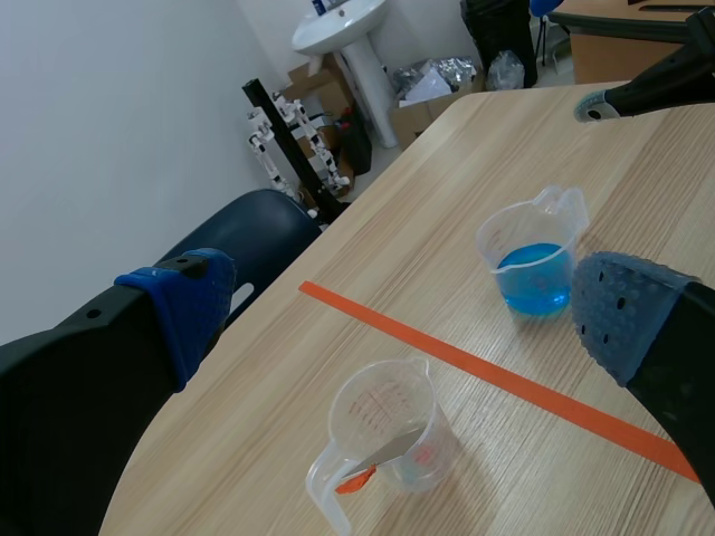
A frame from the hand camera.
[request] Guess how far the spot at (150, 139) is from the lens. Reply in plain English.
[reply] Maybe 148.3 cm.
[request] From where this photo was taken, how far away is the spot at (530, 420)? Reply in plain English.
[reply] Roughly 38.1 cm.
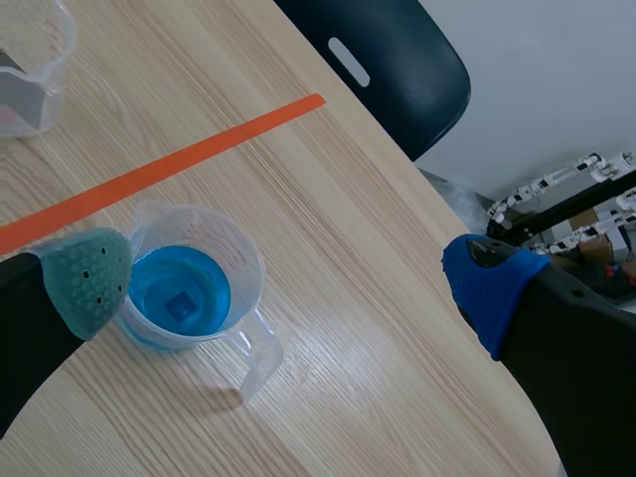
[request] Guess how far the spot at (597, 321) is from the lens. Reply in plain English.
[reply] Maybe 6.7 cm.
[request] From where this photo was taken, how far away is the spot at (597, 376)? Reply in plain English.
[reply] Roughly 6.7 cm.
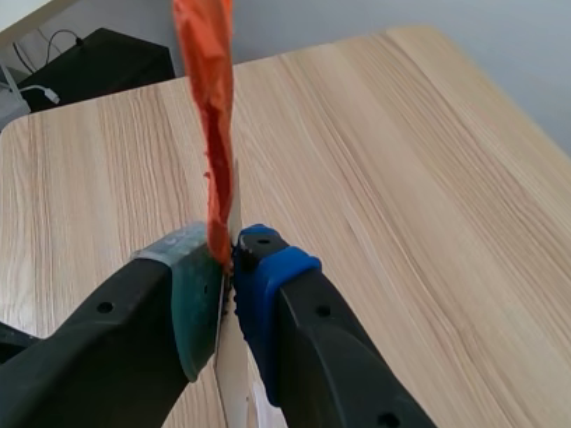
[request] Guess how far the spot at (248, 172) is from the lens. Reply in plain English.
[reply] Maybe 60.7 cm.
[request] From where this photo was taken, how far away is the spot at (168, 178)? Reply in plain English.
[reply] Roughly 61.0 cm.
